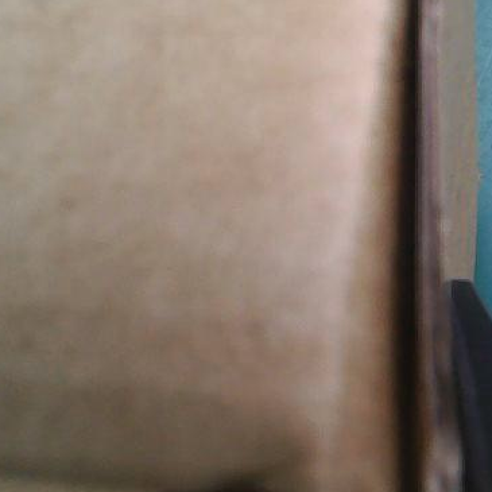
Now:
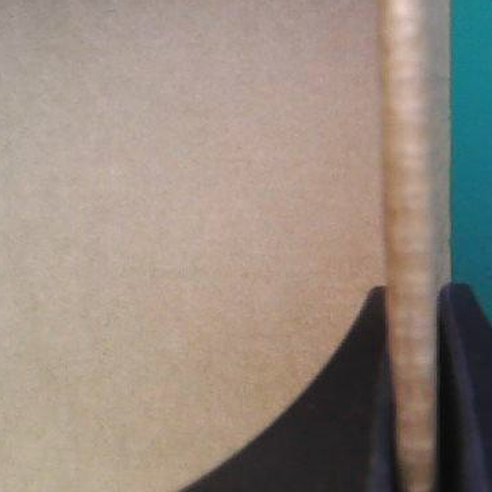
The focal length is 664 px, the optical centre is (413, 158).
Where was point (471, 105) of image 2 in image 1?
out of view
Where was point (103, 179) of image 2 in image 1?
out of view
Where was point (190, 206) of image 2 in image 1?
out of view
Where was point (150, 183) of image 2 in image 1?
out of view
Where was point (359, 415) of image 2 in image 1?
on the gripper
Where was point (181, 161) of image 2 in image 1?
out of view
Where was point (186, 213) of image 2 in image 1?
out of view
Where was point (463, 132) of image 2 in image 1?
out of view
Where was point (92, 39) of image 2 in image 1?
out of view
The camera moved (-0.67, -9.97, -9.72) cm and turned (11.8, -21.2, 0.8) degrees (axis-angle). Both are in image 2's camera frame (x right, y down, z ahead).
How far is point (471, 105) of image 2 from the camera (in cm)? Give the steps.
In image 1: out of view, so can't triangulate
Depth ~ 50.1 cm
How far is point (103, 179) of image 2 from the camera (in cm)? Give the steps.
In image 1: out of view, so can't triangulate
Depth ~ 17.3 cm
